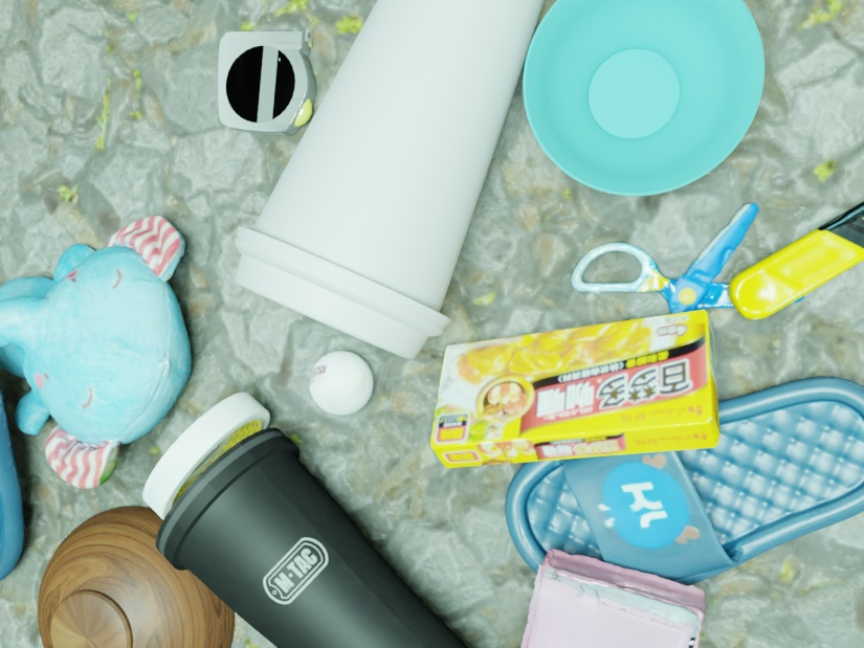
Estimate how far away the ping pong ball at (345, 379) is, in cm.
60.2
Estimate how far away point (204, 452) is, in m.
0.597
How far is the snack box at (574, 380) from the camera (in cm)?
53.5
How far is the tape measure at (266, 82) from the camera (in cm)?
61.6
